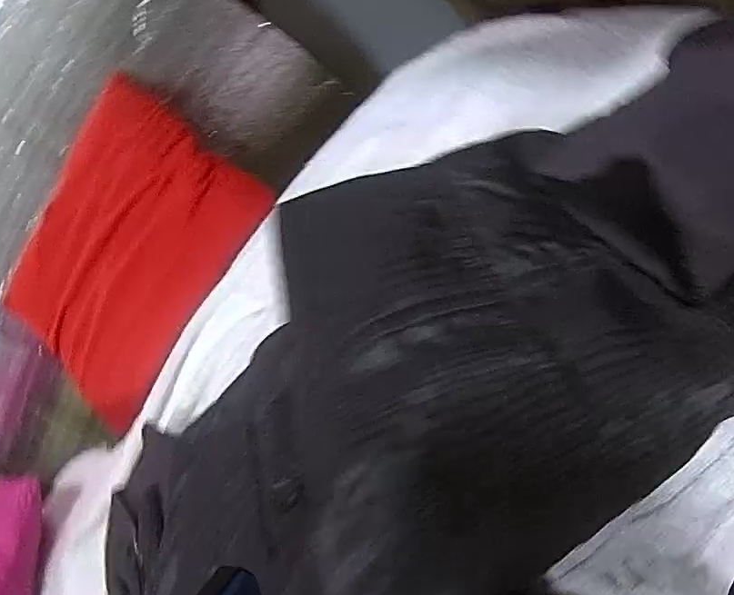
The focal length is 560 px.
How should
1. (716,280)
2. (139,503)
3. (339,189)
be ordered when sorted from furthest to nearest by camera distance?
(139,503) > (339,189) > (716,280)

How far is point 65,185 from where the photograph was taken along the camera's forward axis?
2.578 ft

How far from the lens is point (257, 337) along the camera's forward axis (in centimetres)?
46.7

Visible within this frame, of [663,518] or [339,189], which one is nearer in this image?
[663,518]

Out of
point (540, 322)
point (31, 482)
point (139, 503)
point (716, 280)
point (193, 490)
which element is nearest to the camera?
point (716, 280)

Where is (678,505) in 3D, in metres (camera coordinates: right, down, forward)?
(0.098, 0.064, 0.148)

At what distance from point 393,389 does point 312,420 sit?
0.033 meters

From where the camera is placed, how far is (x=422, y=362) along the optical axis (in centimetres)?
16.8

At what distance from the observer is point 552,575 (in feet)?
0.553

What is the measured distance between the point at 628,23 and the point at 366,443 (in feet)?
1.112

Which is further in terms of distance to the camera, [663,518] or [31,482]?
[31,482]

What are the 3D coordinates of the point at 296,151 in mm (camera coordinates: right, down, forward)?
(-124, -245, 911)

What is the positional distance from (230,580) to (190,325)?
1.813 feet

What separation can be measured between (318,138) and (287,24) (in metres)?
0.208

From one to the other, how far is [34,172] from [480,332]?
2.905 feet

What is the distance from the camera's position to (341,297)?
0.202 m

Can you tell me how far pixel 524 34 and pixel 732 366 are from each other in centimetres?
35.6

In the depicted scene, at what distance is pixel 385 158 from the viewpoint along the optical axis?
0.447 meters

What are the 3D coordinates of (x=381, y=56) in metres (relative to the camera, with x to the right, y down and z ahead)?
(0.007, -0.422, 0.914)

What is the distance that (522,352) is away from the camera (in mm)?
159

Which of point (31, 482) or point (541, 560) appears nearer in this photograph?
point (541, 560)

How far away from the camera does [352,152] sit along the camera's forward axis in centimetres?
52.2

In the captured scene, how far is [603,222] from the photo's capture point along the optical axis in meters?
0.171
